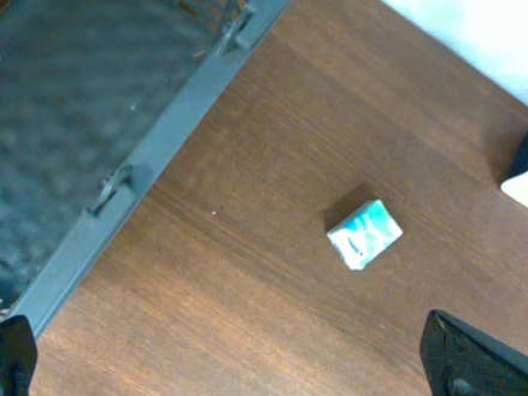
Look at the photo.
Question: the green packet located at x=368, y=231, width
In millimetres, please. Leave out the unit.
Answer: 53

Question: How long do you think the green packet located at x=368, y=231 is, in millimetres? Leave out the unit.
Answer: 77

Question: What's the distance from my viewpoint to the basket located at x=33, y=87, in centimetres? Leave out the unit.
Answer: 42.3

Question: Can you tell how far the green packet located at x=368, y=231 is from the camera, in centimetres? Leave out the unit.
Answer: 46.0

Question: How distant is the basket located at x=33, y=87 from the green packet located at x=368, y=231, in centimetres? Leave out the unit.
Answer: 41.1

